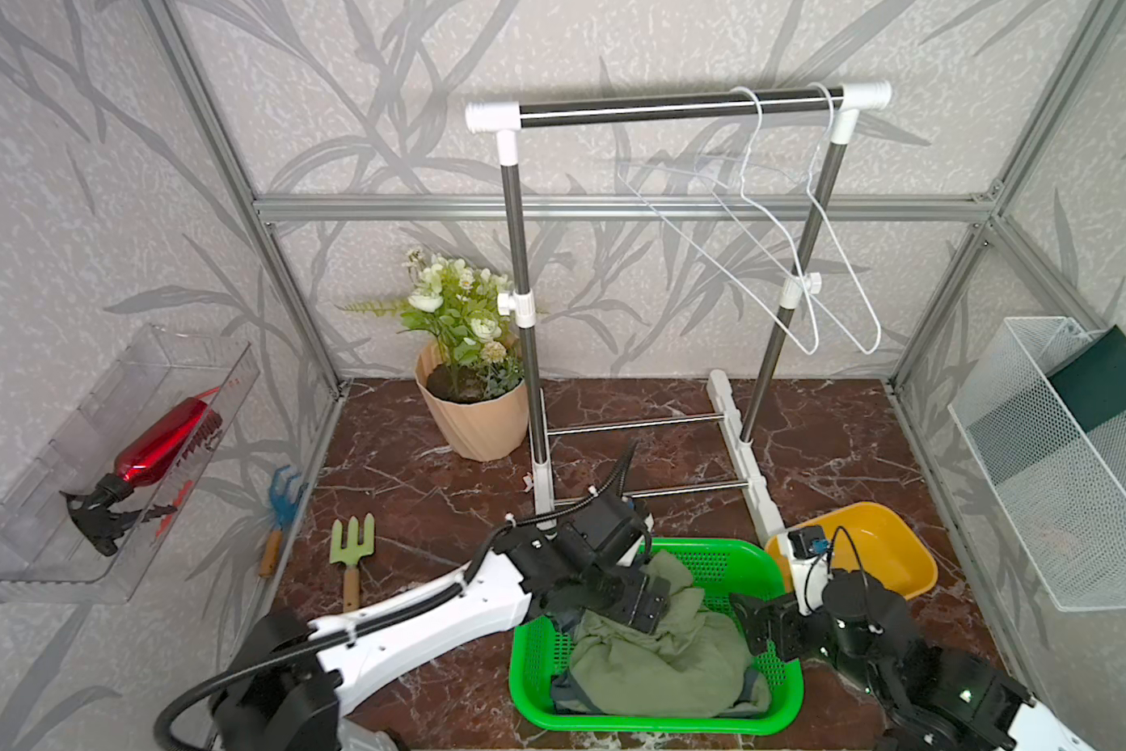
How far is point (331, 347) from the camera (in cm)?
119.8
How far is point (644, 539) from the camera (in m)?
0.638
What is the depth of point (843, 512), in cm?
95.8
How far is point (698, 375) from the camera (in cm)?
125.1
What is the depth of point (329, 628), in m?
0.448
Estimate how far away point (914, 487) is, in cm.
106.4
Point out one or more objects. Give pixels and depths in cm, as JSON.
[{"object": "dark green cloth", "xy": [1088, 384], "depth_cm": 74.8}]
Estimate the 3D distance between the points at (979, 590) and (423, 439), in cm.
100.2
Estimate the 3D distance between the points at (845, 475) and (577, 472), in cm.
49.0
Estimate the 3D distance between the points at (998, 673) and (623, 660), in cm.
40.9
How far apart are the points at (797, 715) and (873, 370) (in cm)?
79.4
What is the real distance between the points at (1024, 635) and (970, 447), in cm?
32.9
